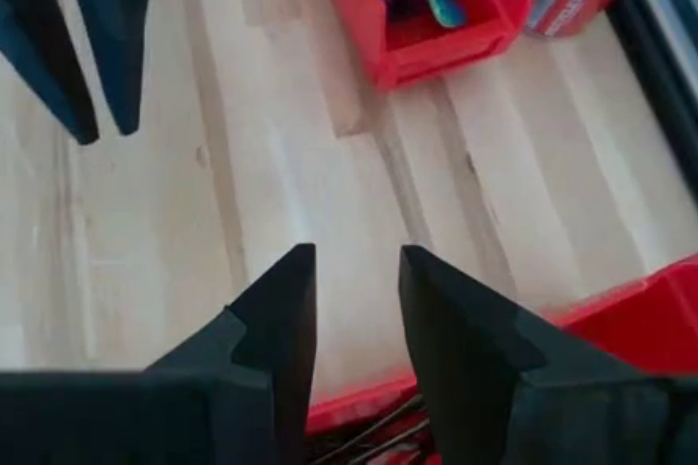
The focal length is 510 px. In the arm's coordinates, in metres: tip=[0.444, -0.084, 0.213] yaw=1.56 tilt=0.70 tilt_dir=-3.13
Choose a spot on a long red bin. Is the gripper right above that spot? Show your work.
Long red bin: at (670, 322)
Going straight down, the gripper lands at: (337, 328)
Offset right in the picture ≈ 0.166 m
Offset up in the picture ≈ -0.001 m
Picture right, in the arm's axes = (cos(yaw), sin(yaw)) = (cos(1.56), sin(1.56)) = (0.011, 1.000)
Picture up, in the arm's axes = (-sin(yaw), cos(yaw)) = (-1.000, 0.011)
Move = offset right * picture right + offset up * picture up = 0.166 * (0.011, 1.000) + (-0.001) * (-1.000, 0.011) = (0.003, 0.166) m
New position = tip + move = (0.444, -0.084) + (0.003, 0.166) = (0.447, 0.082) m
Length of the move = sqrt(0.003^2 + 0.166^2) = 0.166 m
Lined up (within 0.02 m)? 0.166 >= 0.02, so no
